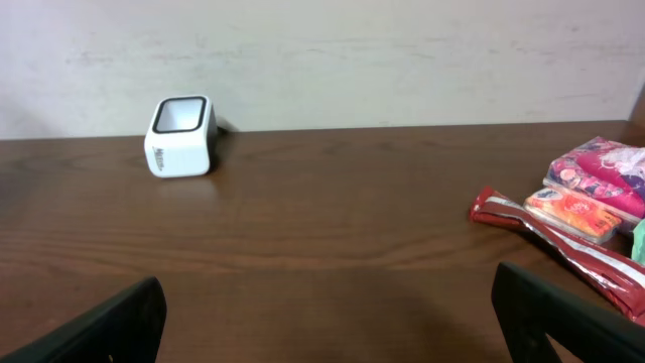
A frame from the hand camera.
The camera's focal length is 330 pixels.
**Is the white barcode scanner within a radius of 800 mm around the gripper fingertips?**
yep

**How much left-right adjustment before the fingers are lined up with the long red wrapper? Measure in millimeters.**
right 247 mm

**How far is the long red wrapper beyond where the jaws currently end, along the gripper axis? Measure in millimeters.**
147 mm

